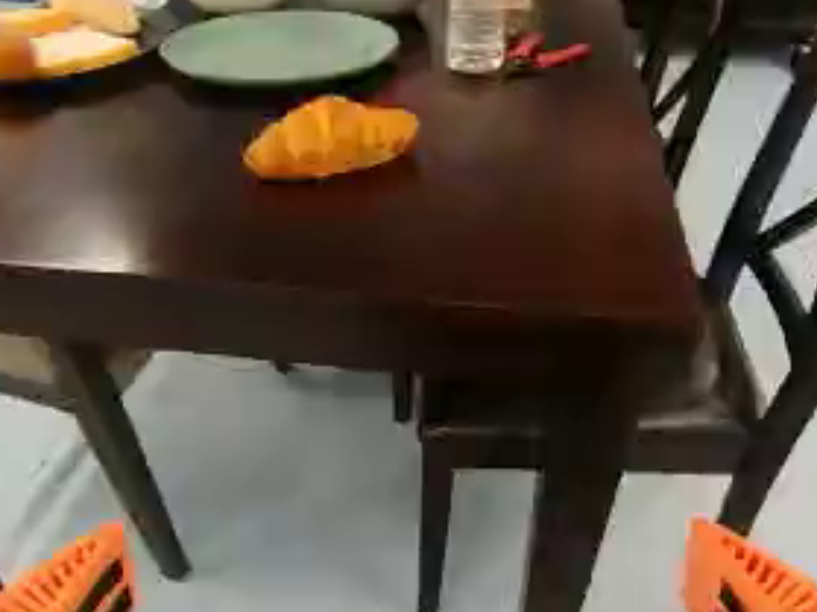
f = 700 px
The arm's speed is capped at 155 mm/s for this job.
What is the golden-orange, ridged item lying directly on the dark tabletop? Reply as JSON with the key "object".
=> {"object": "croissant"}
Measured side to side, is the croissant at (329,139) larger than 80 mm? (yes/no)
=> no
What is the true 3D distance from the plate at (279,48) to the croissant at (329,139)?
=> 327 mm
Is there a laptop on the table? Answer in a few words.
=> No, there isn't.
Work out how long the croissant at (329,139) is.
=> 125 mm
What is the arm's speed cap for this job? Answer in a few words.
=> 155 mm/s
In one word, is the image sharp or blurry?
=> Blurry
